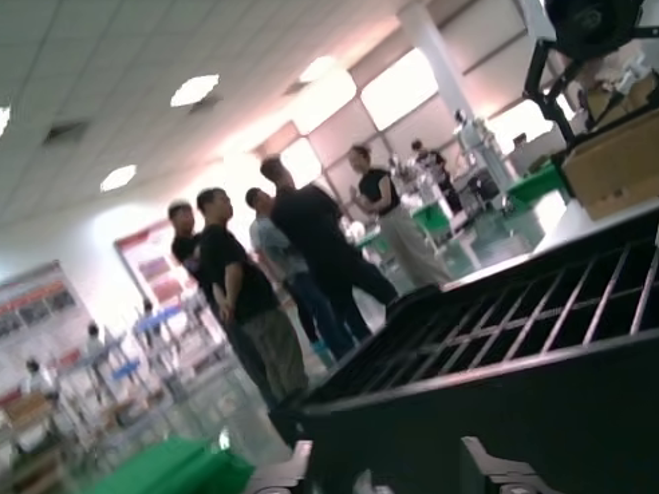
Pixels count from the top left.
[INFO] point x=90, y=435 camera range: 6.40 m
[INFO] point x=99, y=97 camera range: 5.52 m
[INFO] point x=461, y=36 camera range: 7.10 m
[INFO] point x=446, y=457 camera range: 0.45 m
[INFO] point x=7, y=252 camera range: 6.94 m
[INFO] point x=32, y=244 camera range: 7.10 m
[INFO] point x=461, y=36 to point x=32, y=244 straight line: 6.39 m
